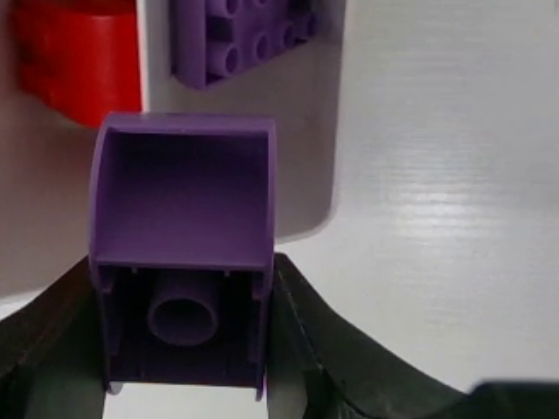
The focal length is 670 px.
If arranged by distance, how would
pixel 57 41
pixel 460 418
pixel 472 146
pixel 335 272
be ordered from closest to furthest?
pixel 460 418 < pixel 57 41 < pixel 472 146 < pixel 335 272

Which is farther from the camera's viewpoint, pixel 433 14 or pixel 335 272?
pixel 335 272

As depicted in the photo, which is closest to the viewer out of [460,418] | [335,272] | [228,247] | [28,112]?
[460,418]

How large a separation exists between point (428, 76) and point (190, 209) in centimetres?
14.9

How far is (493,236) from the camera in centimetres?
27.4

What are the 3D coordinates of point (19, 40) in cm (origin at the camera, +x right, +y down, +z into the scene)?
(-7.7, -5.0, 18.9)

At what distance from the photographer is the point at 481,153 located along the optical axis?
0.841ft

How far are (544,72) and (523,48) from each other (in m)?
0.012

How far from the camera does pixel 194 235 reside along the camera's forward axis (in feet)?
0.377

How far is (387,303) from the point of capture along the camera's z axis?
28.9 cm

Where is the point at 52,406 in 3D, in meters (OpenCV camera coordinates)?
(-0.031, 0.026, 0.089)

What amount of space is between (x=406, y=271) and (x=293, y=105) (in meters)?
0.087

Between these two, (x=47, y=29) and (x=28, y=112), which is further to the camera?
(x=28, y=112)

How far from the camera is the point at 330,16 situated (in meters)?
0.182

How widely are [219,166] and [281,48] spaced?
0.291ft

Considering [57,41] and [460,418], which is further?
[57,41]

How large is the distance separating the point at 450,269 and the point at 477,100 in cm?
7.2

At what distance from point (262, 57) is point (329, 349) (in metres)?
0.122

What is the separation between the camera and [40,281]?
16.1cm

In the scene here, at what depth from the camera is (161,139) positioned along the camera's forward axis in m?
0.126

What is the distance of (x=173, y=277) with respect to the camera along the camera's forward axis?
120mm

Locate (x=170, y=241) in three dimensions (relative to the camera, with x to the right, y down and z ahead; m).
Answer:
(-0.019, 0.005, 0.114)

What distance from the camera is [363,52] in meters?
0.237
